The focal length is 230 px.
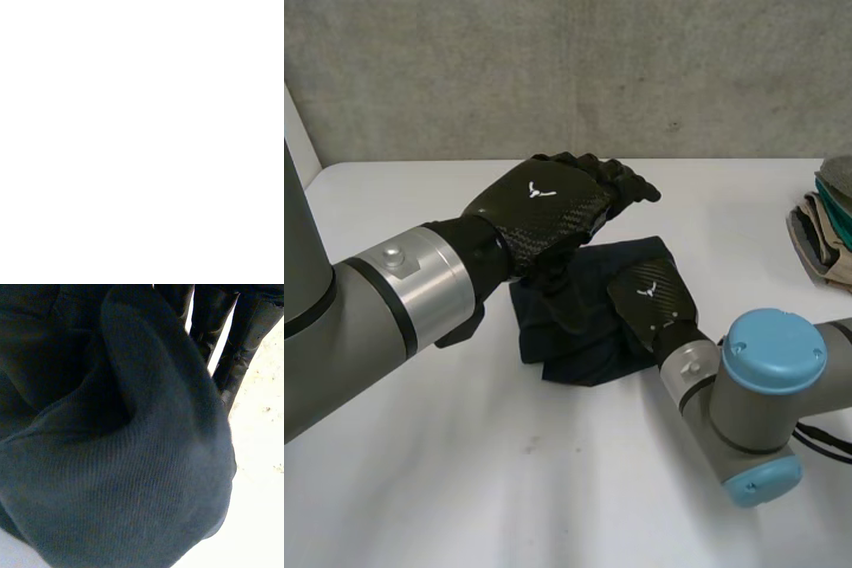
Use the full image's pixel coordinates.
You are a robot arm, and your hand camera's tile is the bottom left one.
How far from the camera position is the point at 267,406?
550mm

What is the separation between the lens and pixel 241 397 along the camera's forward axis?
58.1 centimetres

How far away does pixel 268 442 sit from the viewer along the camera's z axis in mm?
545

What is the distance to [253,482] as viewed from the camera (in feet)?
1.816

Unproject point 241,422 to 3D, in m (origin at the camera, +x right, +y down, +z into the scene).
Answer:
(0.244, -0.008, 0.576)

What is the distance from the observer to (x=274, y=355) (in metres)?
0.549

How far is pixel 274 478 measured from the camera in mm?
534

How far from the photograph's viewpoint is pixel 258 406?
559mm

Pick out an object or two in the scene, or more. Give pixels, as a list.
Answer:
- cloth (117, 462)

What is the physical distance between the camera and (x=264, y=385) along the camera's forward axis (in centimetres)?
55.6

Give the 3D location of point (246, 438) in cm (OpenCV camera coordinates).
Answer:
(25.3, 3.1, 56.8)
